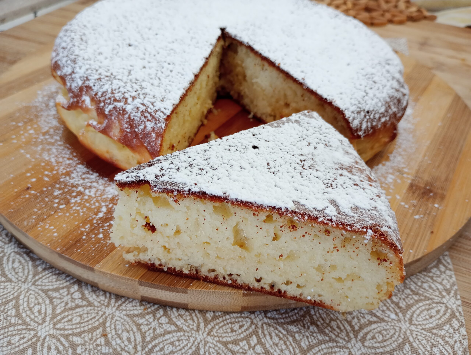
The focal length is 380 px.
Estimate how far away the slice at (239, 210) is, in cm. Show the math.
Endpoints: (114, 177), (401, 243)
Actual span: about 12.8 cm
Apparent span = sqrt((401 - 114)^2 + (243 - 177)^2) = 294 px
Distance = focal length * actual span / apparent span = 380 * 12.8 / 294 = 16.5 cm
